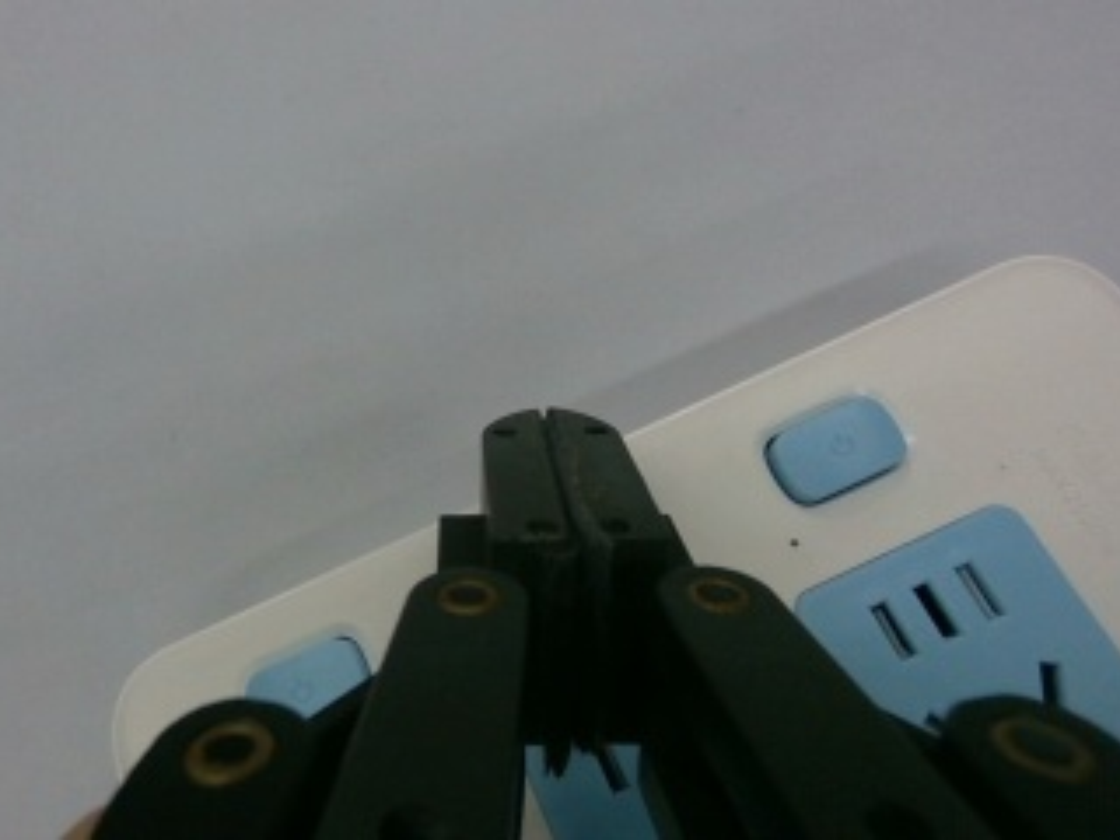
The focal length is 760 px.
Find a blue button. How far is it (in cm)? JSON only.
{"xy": [838, 449], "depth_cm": 10.9}
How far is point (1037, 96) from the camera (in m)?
0.158
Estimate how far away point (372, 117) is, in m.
0.183
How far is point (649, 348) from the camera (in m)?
0.153
